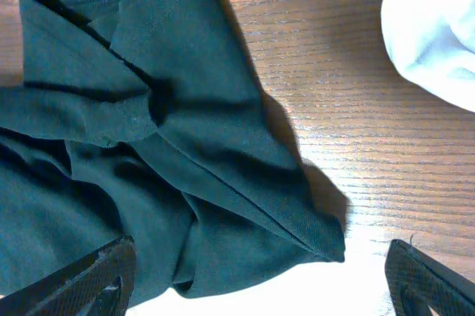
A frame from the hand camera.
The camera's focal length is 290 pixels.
Still short of the black garment at <132, 149> after the jaws advance 300 mm straight ahead? Yes or no?
No

Still short of the cloth at <466, 44> after the jaws advance 61 mm straight ahead? Yes or no?
Yes

Give the vertical distance between the gripper's pointing direction and the cloth at <466, 44> in the hand-mounted camera view.
Around 63 mm up, I think.

In the left-right direction, how far is the cloth at <466, 44> from the fingers?
Looks like 109 mm right.

